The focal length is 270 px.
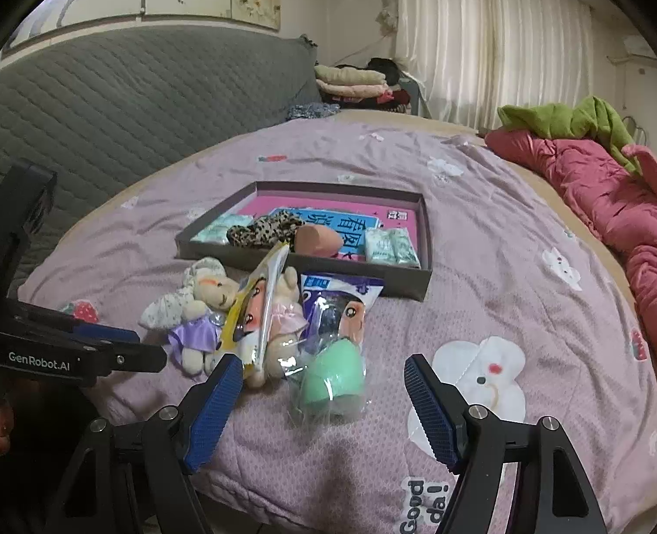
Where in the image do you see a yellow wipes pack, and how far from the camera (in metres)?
(256, 310), 0.182 metres

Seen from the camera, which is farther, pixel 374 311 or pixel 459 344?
pixel 374 311

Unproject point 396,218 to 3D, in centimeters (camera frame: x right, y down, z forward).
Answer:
(10.3, -7.4, 39.6)

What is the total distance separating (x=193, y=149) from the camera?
80.0 centimetres

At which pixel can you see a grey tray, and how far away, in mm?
(374, 271), 247 mm

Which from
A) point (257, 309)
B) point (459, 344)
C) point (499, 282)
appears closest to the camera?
point (257, 309)

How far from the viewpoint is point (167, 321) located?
0.676ft

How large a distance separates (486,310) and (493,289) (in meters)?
0.041

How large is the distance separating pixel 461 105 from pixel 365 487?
9.810 feet

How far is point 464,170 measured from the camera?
1.933 feet

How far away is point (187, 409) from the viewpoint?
0.229 feet

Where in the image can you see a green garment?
[566,118]

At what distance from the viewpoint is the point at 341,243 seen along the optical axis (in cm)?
30.3

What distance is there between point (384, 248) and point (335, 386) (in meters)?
0.169

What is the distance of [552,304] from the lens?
0.798ft

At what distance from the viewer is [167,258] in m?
0.314

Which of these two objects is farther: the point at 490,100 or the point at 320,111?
the point at 490,100

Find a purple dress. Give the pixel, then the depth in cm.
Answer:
[197,335], 20.0 cm

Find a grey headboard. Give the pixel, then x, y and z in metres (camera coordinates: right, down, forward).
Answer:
[134,114], at (-0.563, -0.463, 0.542)

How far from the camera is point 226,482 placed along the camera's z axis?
13.5 centimetres

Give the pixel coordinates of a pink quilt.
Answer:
(613,205)

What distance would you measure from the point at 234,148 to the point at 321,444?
822mm

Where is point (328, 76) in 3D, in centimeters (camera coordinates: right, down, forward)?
(0.7, -139.2, 160.1)
